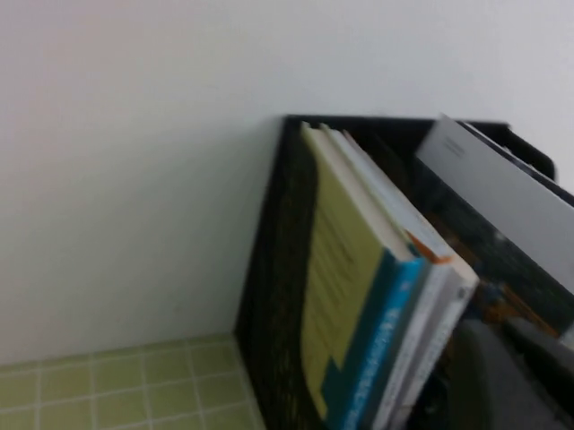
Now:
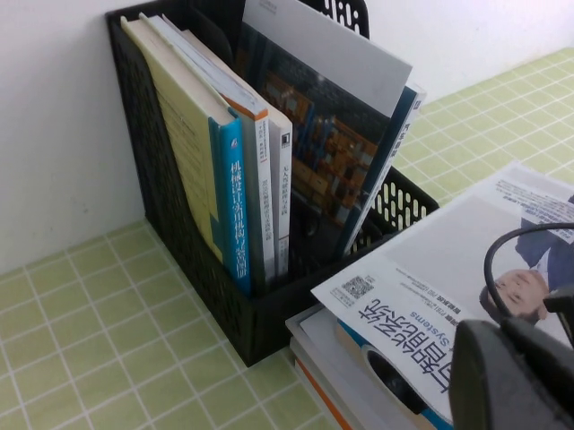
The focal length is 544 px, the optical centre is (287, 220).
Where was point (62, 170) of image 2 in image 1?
[172, 259]
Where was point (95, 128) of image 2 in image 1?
[222, 225]
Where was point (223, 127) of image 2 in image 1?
[401, 264]
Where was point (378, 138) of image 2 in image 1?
[563, 324]
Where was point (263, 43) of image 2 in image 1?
[429, 183]
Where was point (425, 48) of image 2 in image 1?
out of view
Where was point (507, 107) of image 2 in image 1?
out of view
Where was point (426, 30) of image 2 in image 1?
out of view
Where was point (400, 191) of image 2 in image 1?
hidden
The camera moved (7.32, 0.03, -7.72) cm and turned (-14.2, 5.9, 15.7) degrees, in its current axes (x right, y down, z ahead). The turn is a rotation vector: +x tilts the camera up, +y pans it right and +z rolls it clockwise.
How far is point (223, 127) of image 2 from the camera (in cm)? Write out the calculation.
In image 1: (401, 264)
Lens distortion: small
With the camera's turn undone = (401, 264) rotated by (14.2, -5.9, -15.7) degrees = (335, 105)
Parallax in x = 335 − 223 = 112 px
Pixels from centre = 335 − 287 = 48 px
Depth = (focal length × move right − pixels from centre × move ahead) ÷ parallax = (544 × 7.32 − 48 × (-7.72)) ÷ 112 = (3982.08 − (-370.56)) ÷ 112 = 4352.64 ÷ 112 = 38.9 cm
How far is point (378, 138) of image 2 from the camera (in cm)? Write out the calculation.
In image 1: (563, 324)
Lens distortion: small
With the camera's turn undone = (563, 324) rotated by (14.2, -5.9, -15.7) degrees = (495, 120)
Parallax in x = 495 − 378 = 117 px
Pixels from centre = 495 − 287 = 208 px
Depth = (focal length × move right − pixels from centre × move ahead) ÷ parallax = (544 × 7.32 − 208 × (-7.72)) ÷ 117 = (3982.08 − (-1605.76)) ÷ 117 = 5587.84 ÷ 117 = 47.8 cm
